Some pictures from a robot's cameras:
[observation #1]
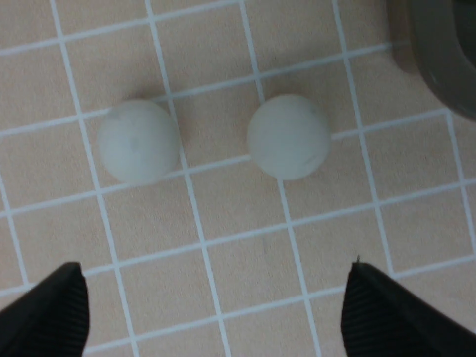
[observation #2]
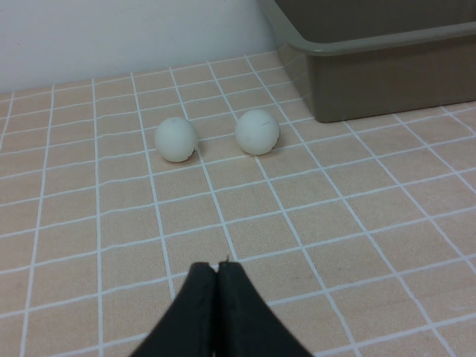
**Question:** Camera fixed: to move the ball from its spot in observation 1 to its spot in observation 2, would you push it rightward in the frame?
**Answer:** No

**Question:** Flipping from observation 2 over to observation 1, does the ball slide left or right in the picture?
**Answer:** Right

